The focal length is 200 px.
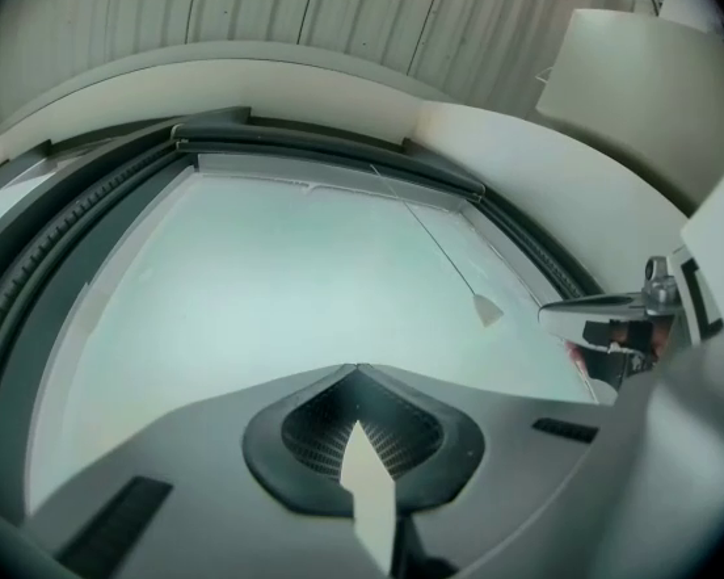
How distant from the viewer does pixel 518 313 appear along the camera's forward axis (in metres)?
0.320

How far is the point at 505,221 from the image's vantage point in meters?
0.438

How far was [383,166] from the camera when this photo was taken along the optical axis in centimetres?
40.4

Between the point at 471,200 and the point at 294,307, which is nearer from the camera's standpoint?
the point at 294,307

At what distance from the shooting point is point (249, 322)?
179mm

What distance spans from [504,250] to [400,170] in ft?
1.087

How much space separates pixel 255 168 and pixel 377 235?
31.6 centimetres

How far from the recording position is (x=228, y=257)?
0.721 feet

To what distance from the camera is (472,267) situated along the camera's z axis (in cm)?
37.6

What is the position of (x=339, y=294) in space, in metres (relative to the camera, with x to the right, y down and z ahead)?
(-0.028, 0.006, 0.237)

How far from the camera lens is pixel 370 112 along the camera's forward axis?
32.21 inches

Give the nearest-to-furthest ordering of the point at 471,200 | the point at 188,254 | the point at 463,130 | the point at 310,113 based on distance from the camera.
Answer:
the point at 188,254
the point at 471,200
the point at 463,130
the point at 310,113

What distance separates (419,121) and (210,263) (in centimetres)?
123.7

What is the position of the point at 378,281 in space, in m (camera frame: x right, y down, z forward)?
(0.023, -0.011, 0.272)

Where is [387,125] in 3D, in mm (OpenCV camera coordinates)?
(152, -903, 884)

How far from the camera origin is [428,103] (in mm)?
769

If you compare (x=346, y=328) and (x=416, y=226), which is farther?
(x=416, y=226)

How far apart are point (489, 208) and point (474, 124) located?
1.324ft

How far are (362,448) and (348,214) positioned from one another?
36.2 centimetres

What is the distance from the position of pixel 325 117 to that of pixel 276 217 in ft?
2.999

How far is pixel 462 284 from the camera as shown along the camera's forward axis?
32.6 cm

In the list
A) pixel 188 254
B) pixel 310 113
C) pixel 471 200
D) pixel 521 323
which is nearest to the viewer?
pixel 188 254

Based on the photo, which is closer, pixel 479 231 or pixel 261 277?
pixel 261 277
